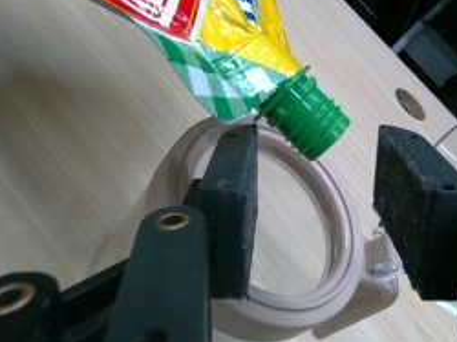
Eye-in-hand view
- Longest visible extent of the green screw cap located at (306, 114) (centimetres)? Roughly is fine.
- 2 centimetres
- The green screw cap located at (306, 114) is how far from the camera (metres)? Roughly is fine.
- 0.10 metres
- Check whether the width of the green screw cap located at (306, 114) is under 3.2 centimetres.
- yes
